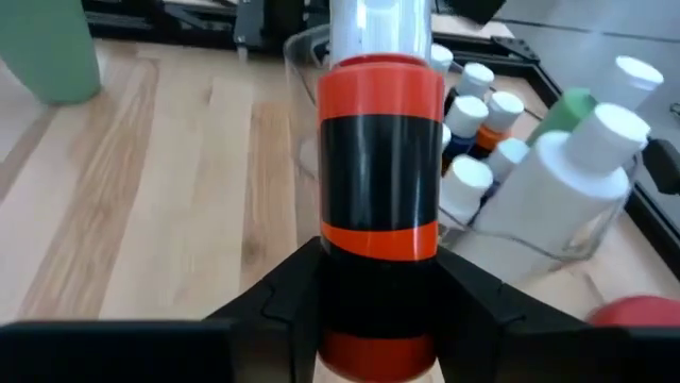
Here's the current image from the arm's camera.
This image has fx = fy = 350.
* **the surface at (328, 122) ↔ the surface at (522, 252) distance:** 17 cm
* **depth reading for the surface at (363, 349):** 8 cm
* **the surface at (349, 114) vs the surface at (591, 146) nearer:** the surface at (349, 114)
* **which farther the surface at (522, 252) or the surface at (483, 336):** the surface at (522, 252)
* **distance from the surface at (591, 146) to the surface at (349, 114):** 14 cm
